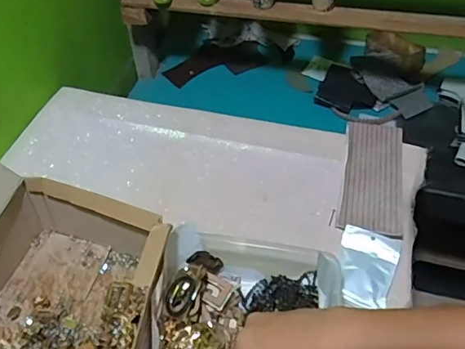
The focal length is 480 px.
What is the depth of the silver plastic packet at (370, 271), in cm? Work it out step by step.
Edge pixels: (368, 230), (368, 308)
True size: about 9.4 cm
Size in pixels = 308 - 230 = 78 px
Distance from the camera = focal length * true size / size in pixels = 480 * 9.4 / 78 = 57.8 cm
